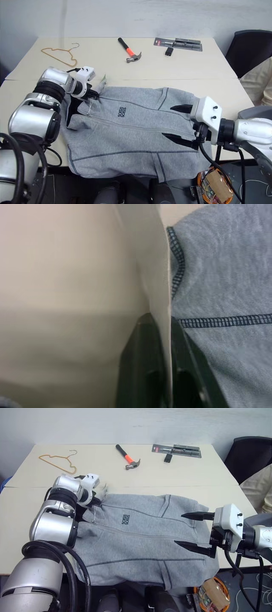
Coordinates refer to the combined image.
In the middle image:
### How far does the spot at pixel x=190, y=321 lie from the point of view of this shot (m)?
I'd say 0.095 m.

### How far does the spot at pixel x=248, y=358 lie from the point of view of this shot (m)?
I'd say 0.091 m.

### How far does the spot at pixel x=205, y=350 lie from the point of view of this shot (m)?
I'd say 0.091 m.

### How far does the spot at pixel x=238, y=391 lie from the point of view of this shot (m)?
I'd say 0.089 m.

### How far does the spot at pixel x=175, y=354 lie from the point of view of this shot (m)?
I'd say 0.062 m.

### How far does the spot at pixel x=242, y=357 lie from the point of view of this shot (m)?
I'd say 0.091 m.

